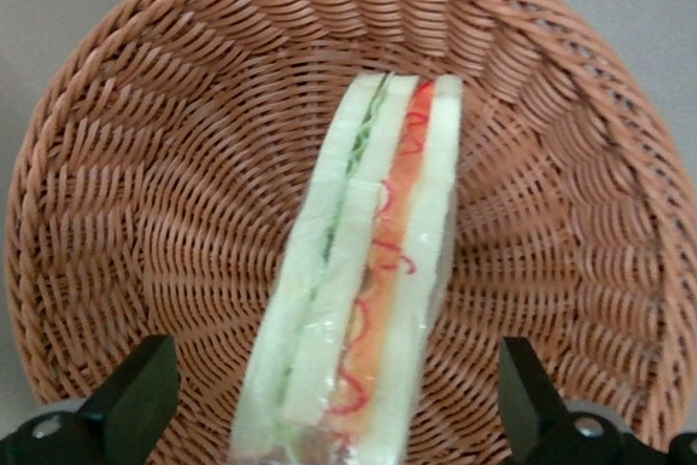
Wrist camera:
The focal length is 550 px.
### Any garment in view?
Nope.

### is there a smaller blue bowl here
Nope.

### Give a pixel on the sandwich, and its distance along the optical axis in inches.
(364, 289), 7 in

